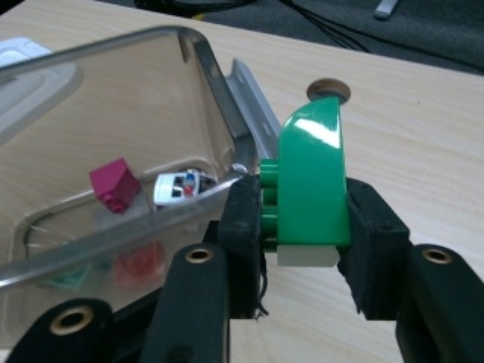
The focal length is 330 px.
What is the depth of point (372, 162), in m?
0.316
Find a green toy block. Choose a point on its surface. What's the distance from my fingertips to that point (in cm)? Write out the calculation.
Where the fingertips would meet: pixel (296, 200), depth ≈ 11.2 cm
Green toy block: pixel (312, 177), depth ≈ 9.3 cm
Ahead = object depth − fingertip depth = 9.3 − 11.2 = -1.9 cm
Right of the fingertips ≈ 0.3 cm
Down from the fingertips ≈ -0.8 cm
Total distance = √(ahead² + right² + down²) = √((-1.9)² + 0.3² + (-0.8)²) = 2.1 cm
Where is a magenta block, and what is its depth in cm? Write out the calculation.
Location: (114, 183)
Edge pixels: (103, 167), (129, 206)
Apparent size = √((129 − 103)² + (206 − 167)²) = 47 px
Real size ≈ 4.1 cm
Distance = focal length × real size / apparent size = 330 × 4.1 / 47 = 28.8 cm
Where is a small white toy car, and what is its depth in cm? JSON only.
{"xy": [180, 186], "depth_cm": 26.2}
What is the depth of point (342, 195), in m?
0.091
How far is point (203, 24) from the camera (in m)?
0.470
